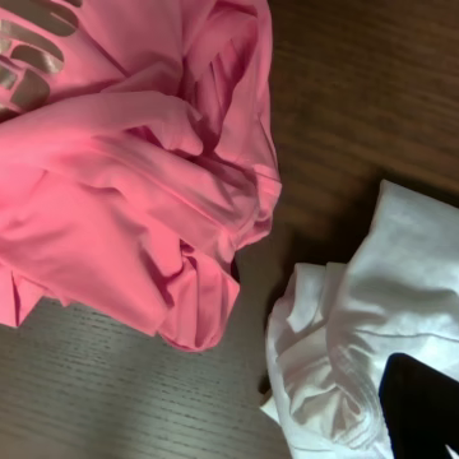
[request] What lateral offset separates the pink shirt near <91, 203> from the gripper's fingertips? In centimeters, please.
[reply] left: 4.2cm
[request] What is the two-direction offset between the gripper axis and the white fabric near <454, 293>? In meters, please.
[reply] right: 0.163m, down: 0.066m
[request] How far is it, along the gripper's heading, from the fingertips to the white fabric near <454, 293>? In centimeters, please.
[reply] 12.8cm
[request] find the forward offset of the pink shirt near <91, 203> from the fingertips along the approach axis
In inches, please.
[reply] 4.8in
